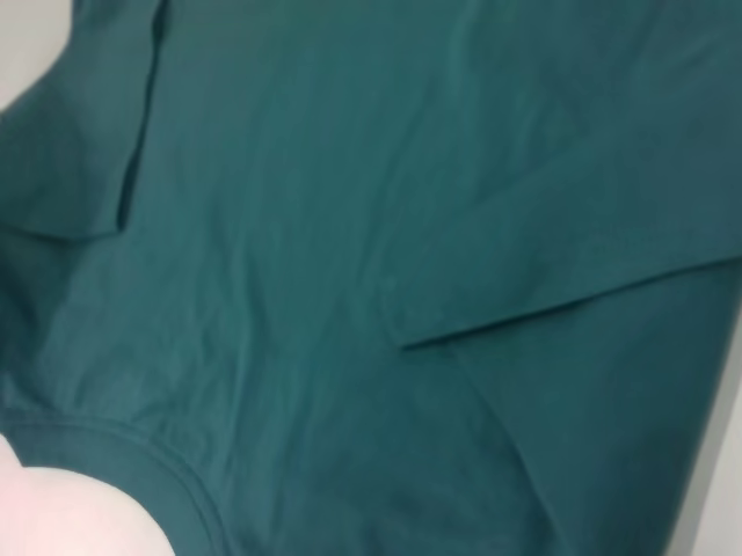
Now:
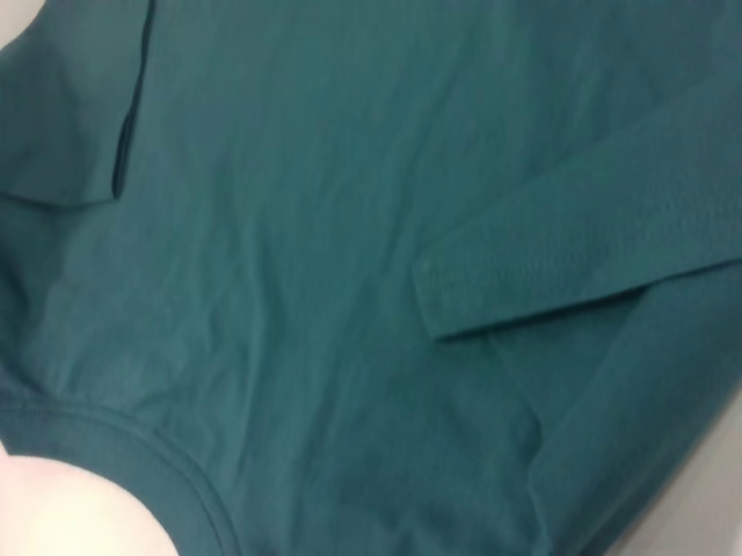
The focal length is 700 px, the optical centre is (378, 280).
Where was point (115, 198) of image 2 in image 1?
[119, 230]
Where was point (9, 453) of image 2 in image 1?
[23, 464]
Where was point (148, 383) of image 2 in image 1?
[147, 396]
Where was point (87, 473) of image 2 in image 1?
[90, 479]
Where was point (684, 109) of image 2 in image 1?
[603, 146]
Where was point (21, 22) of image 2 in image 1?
[35, 73]
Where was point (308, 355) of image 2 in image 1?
[289, 364]
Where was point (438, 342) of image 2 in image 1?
[401, 349]
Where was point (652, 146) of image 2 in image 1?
[576, 177]
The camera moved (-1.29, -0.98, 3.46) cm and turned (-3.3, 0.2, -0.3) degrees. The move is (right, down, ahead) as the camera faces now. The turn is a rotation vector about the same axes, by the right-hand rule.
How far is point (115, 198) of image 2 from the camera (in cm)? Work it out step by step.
In image 1: (119, 230)
Lens distortion: small
With the camera's turn undone = (119, 230) rotated by (3.3, -0.2, 0.3) degrees = (115, 188)
Parallax in y = 188 - 198 = -10 px
Pixels from centre = 188 - 280 = -92 px
Depth = (focal length * move down - pixels from centre * move ahead) / parallax = (700 * (-0.98) - (-92) * 3.46) / (-10) = (-686 - (-318.32)) / (-10) = -367.68 / (-10) = 36.8 cm
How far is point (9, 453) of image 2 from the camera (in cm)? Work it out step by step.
In image 1: (23, 464)
Lens distortion: small
With the camera's turn undone = (23, 464) rotated by (3.3, -0.2, 0.3) degrees = (24, 420)
Parallax in y = 420 - 453 = -33 px
Pixels from centre = 420 - 280 = 140 px
Depth = (focal length * move down - pixels from centre * move ahead) / parallax = (700 * (-0.98) - 140 * 3.46) / (-33) = (-686 - 484.4) / (-33) = -1170.4 / (-33) = 35.5 cm
